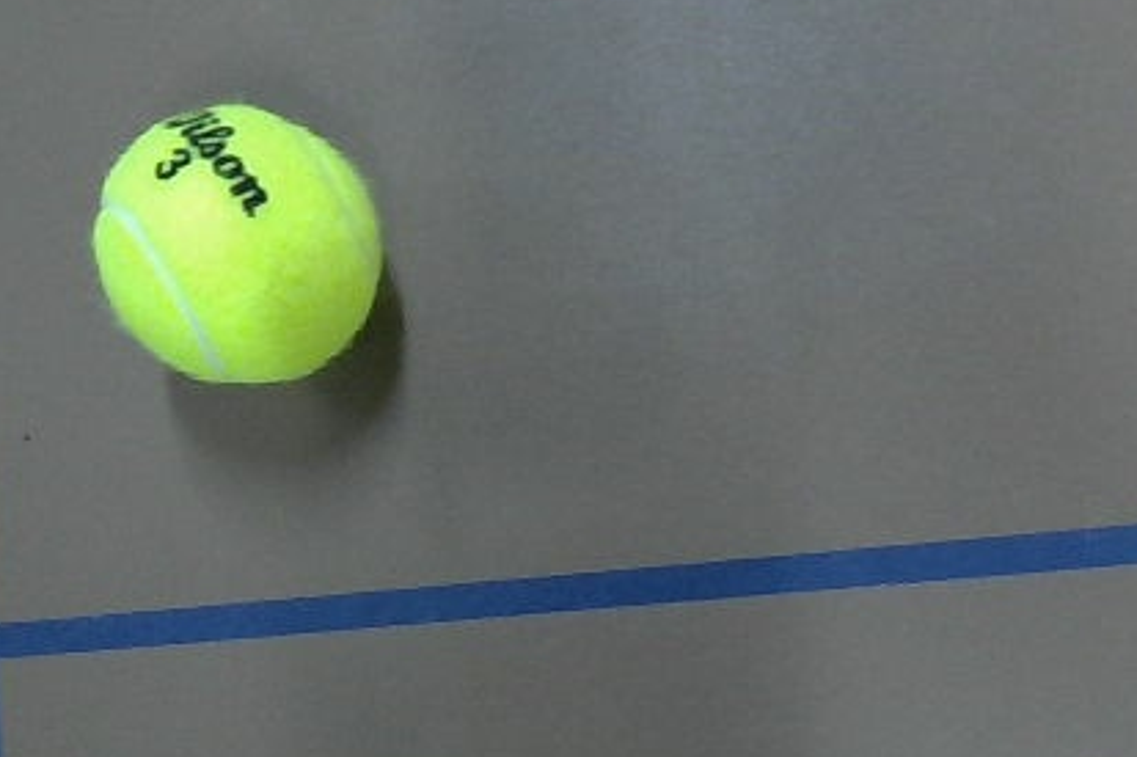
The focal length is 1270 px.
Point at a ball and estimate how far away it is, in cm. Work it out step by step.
Location: (238, 227)
Edges: (94, 243), (378, 243)
Size in pixels = 378 - 94 = 284 px
Physical size: about 6.1 cm
Distance from the camera = focal length * physical size / size in pixels = 1270 * 6.1 / 284 = 27.3 cm
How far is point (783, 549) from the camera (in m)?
0.31
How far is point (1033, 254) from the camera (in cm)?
29.8
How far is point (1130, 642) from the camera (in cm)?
29.8
